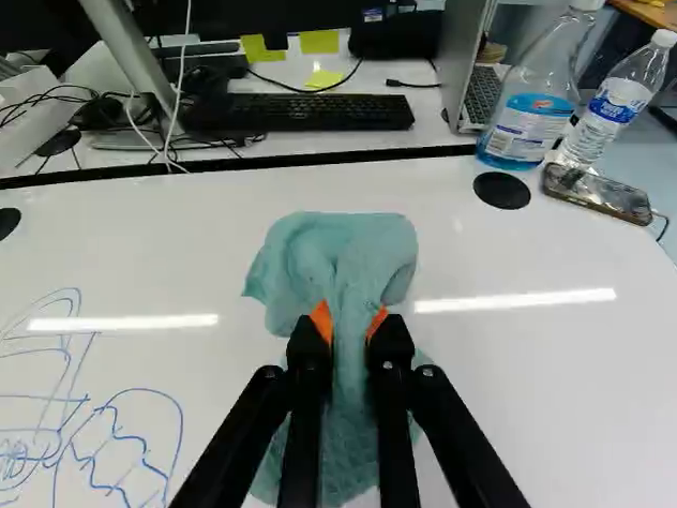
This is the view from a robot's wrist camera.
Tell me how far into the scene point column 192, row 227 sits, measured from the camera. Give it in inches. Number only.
15.4
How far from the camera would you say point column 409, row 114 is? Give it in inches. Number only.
19.8
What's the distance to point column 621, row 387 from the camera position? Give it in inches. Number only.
9.6
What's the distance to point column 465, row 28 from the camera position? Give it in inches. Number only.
16.8
